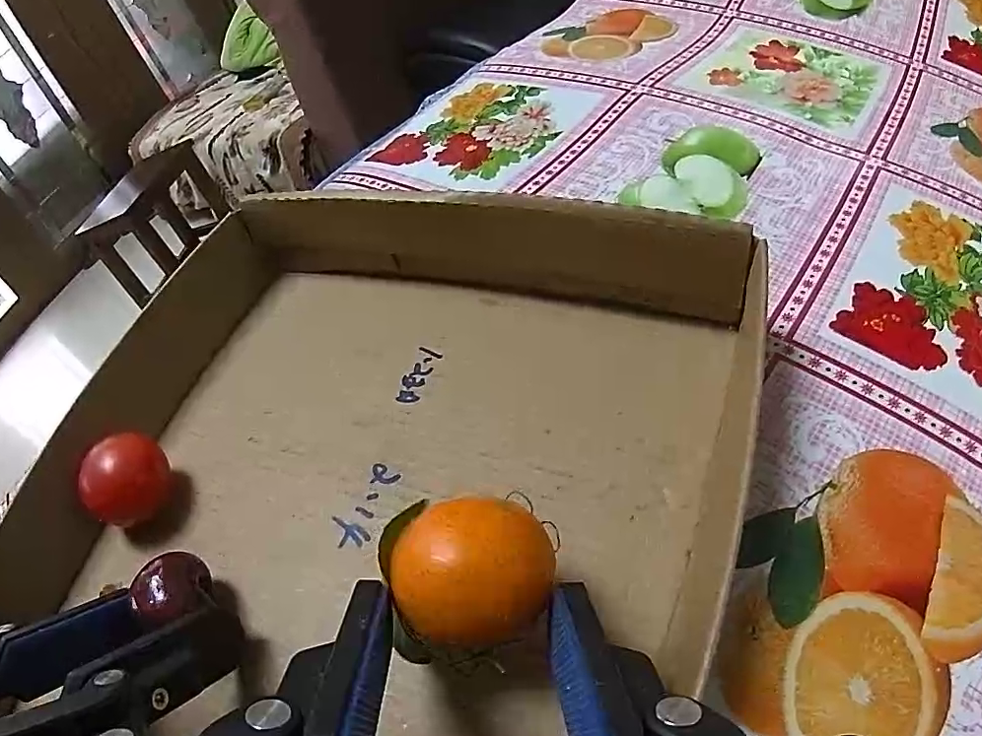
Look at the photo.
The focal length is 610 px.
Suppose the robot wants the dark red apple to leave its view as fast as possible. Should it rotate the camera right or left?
right
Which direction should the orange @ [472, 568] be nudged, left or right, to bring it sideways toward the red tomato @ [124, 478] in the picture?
left
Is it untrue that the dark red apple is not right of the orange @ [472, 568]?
no
